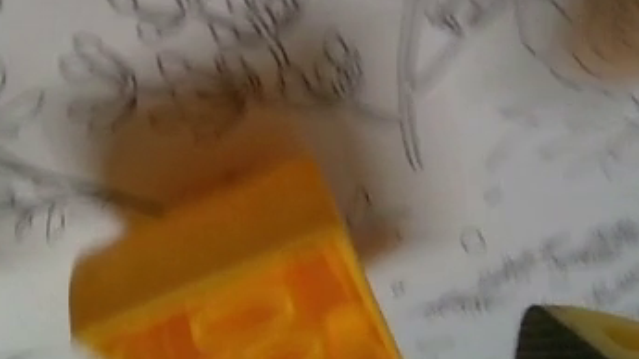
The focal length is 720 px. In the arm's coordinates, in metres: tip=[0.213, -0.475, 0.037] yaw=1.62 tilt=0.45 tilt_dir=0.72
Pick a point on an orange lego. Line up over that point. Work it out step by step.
Orange lego: at (236, 306)
Spot straight below the gripper: (236, 339)
Error right in the image ≈ -0.001 m
Error up in the image ≈ 0.010 m
Image right, in the arm's axes = (cos(yaw), sin(yaw)) = (cos(1.62), sin(1.62)) = (-0.049, 0.999)
Image up, in the arm's axes = (-sin(yaw), cos(yaw)) = (-0.999, -0.049)
Move = error right · image right + error up · image up = -0.001 · (-0.049, 0.999) + 0.010 · (-0.999, -0.049) = (-0.010, -0.001) m
New position = tip + move = (0.213, -0.475) + (-0.010, -0.001) = (0.203, -0.476) m
Distance to move = √((-0.010)² + (-0.001)²) = 0.010 m
Already lined up (within 0.02 m)? 0.010 < 0.02, so yes
